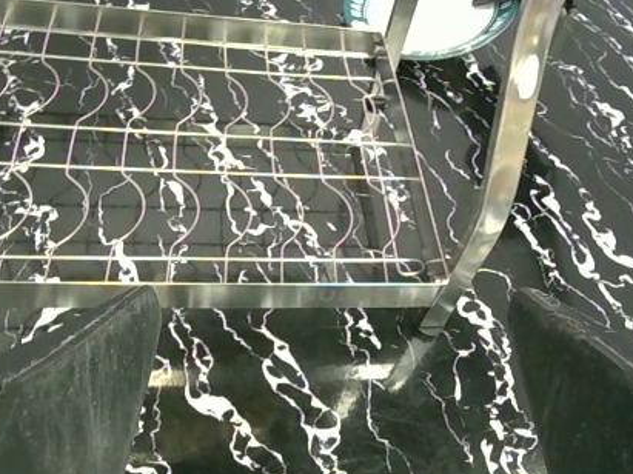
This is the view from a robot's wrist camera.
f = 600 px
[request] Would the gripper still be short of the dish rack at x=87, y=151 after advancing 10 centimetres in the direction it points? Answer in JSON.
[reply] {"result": true}
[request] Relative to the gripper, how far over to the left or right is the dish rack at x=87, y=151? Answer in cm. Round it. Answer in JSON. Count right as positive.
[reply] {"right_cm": -22}
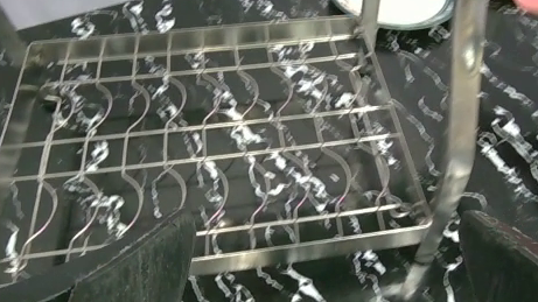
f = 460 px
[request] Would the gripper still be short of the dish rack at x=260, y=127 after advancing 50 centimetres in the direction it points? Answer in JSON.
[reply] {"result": false}
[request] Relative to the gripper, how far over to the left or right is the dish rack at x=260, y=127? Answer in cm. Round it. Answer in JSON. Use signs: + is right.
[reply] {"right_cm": -9}
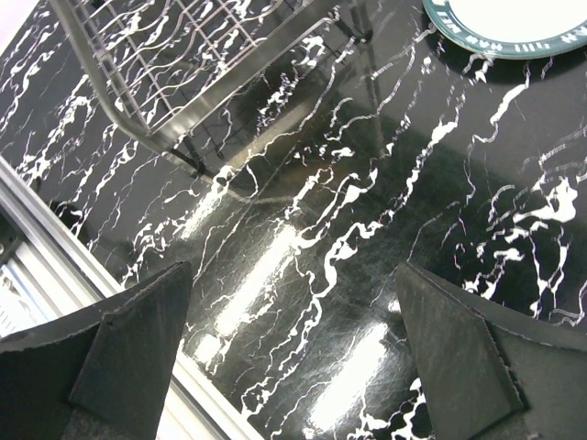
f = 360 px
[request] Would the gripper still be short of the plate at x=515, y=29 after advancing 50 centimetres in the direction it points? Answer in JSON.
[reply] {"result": false}
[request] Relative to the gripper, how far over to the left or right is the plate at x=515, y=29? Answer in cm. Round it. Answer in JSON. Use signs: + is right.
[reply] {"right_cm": 22}
